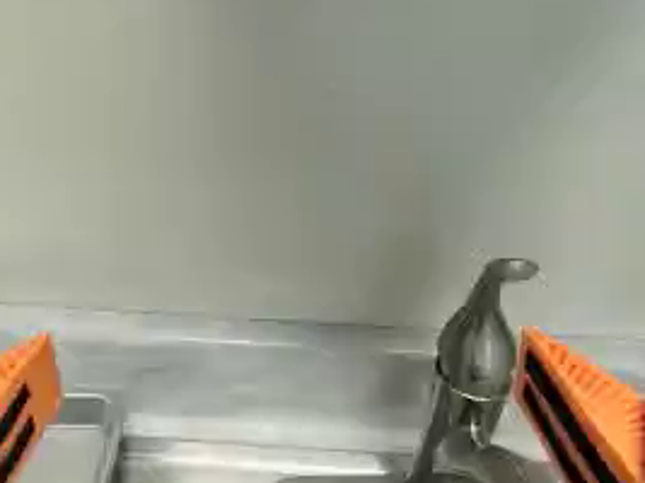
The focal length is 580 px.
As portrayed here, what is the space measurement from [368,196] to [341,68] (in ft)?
0.324

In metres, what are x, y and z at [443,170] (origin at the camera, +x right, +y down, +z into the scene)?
(0.084, -0.051, 0.415)

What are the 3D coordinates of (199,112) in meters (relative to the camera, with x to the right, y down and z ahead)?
(-0.085, -0.088, 0.386)

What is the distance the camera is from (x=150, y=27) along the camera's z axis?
352mm

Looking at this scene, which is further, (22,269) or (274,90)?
(22,269)

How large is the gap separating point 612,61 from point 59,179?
385 mm

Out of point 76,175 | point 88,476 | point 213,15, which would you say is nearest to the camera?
point 213,15

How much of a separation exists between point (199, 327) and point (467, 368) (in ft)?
0.741

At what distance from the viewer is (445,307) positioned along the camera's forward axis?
489 millimetres

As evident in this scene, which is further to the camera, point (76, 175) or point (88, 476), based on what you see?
point (88, 476)

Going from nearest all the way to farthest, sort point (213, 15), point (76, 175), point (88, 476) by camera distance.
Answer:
point (213, 15) < point (76, 175) < point (88, 476)

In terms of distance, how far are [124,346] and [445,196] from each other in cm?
28.3

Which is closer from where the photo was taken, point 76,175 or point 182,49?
point 182,49

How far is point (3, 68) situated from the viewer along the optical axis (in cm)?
36.5

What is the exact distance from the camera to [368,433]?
0.521 meters

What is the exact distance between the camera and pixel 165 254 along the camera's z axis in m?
0.454

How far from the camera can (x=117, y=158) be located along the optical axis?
1.325 ft

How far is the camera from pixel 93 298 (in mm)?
477

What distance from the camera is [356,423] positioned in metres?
0.519

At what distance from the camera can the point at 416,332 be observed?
498mm

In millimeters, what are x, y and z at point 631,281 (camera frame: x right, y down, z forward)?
(243, 31, 478)

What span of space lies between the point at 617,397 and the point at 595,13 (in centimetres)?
28.5

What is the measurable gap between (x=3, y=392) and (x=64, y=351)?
35.6 centimetres
